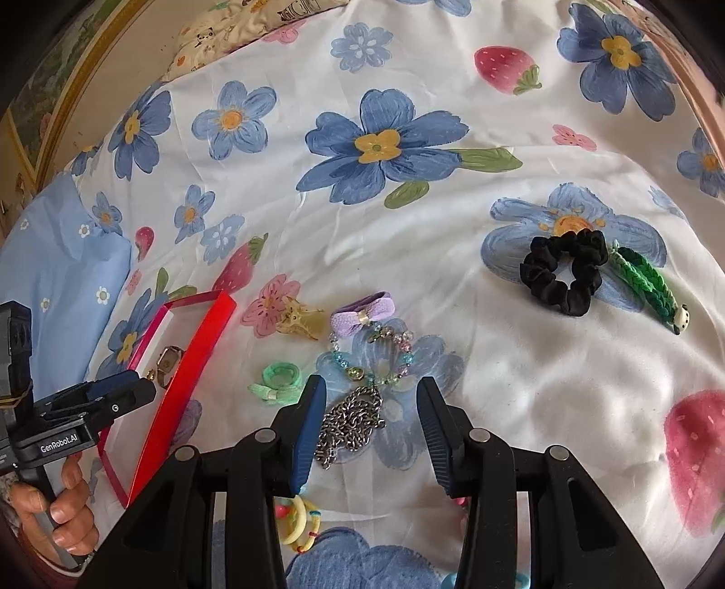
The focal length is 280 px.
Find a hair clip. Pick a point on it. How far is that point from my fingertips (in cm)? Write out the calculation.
Where the fingertips would meet: at (370, 387), depth ≈ 12.9 cm
Hair clip: at (348, 320), depth ≈ 20.0 cm
Ahead = object depth - fingertip depth = 20.0 - 12.9 = 7.1 cm
Right of the fingertips ≈ -1.5 cm
Down from the fingertips ≈ -3.0 cm
Distance = √(ahead² + right² + down²) = √(7.1² + (-1.5)² + (-3.0)²) = 7.9 cm
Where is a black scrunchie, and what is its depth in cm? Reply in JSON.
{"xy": [587, 246], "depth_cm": 14.3}
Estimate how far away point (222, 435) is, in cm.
19.7
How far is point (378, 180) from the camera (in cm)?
35.2
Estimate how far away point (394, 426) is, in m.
0.160
